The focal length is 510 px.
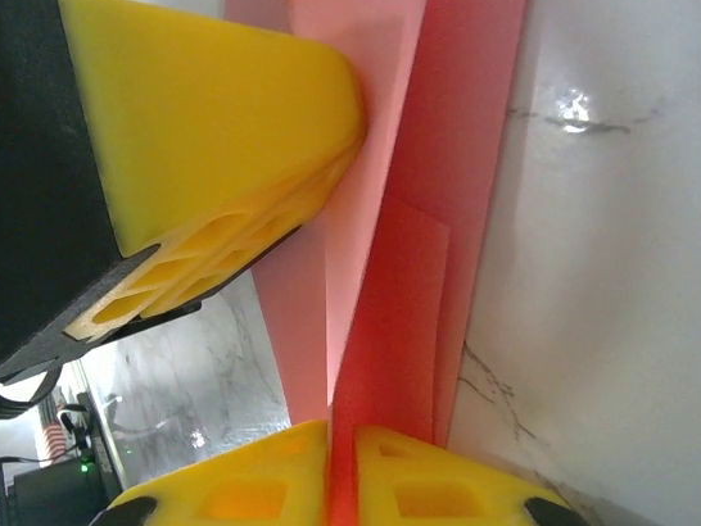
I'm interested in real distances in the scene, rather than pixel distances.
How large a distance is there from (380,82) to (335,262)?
0.119 feet

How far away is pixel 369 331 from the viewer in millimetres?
91

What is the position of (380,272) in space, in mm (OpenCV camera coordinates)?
(5, 2, 88)

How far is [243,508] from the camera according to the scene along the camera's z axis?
7.3 centimetres

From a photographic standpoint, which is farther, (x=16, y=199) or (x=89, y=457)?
(x=89, y=457)

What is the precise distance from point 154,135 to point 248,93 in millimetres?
14

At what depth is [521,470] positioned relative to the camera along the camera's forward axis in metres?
0.07

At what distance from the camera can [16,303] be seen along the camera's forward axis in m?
0.07

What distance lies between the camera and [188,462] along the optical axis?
22.0 cm

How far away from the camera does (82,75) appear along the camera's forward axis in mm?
62

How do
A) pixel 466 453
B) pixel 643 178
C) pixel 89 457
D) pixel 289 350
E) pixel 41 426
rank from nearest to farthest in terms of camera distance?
pixel 643 178
pixel 466 453
pixel 289 350
pixel 89 457
pixel 41 426

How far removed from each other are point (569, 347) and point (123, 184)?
0.198 ft

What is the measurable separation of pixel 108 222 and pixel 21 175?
16mm

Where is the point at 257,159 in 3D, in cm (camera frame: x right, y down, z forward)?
(-1.3, -1.4, 6.8)

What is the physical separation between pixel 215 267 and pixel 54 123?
4.3 centimetres

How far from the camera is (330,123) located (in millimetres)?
73

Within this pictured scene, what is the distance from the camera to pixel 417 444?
8.1 cm

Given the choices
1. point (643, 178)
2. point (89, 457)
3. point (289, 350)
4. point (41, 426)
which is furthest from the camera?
point (41, 426)

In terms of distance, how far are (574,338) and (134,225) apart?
2.27 inches

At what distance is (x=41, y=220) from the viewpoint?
0.220 feet

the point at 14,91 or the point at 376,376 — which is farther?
the point at 376,376

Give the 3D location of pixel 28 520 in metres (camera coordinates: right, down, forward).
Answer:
(-0.243, 0.194, 0.378)

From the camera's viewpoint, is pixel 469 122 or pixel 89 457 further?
pixel 89 457
